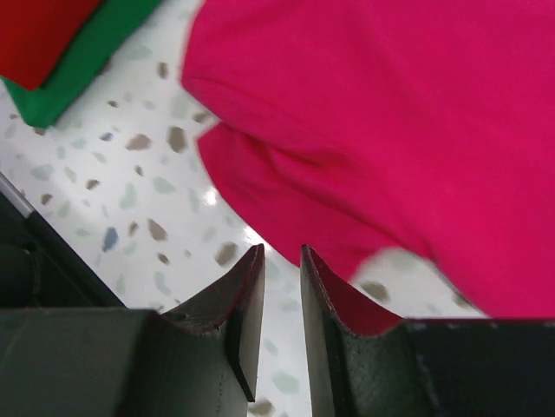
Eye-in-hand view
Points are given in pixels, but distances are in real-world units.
Input: how far between the spot at (72, 89) and the spot at (21, 289)
Output: The segment joining the spot at (72, 89) and the spot at (21, 289) has a length of 6.3 inches.
Input: Give me the range from the camera to the spot at (257, 159).
Output: The distance from the camera to the spot at (257, 159) is 9.4 inches.
Input: Tell me how far into the scene the spot at (72, 89) sits, measured from the camera.
Output: The distance between the lens and the spot at (72, 89) is 10.6 inches.
Input: Guess how far the spot at (27, 93) is from the lens.
Output: The estimated depth of the spot at (27, 93) from the camera is 10.2 inches.
Input: Say the depth of the spot at (21, 289).
Output: Looking through the camera, the spot at (21, 289) is about 10.1 inches away.
